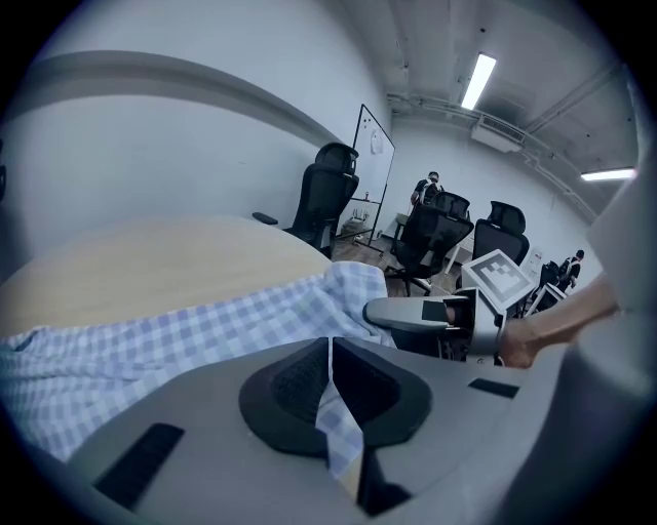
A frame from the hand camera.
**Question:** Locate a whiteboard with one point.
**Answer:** x=373, y=155

